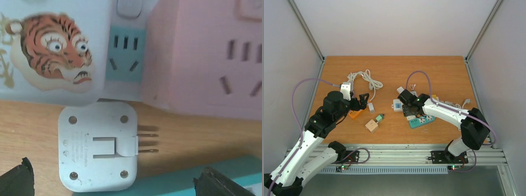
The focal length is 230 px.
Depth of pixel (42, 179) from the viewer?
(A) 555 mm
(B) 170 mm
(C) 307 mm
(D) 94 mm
B

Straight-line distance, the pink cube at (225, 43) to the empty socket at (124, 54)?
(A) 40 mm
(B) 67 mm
B

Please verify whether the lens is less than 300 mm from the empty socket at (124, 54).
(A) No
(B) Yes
B

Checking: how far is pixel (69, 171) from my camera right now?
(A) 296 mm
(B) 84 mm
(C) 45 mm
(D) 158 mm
D

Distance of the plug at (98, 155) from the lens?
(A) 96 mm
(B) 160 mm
B

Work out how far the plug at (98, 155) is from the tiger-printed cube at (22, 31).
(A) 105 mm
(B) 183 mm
A

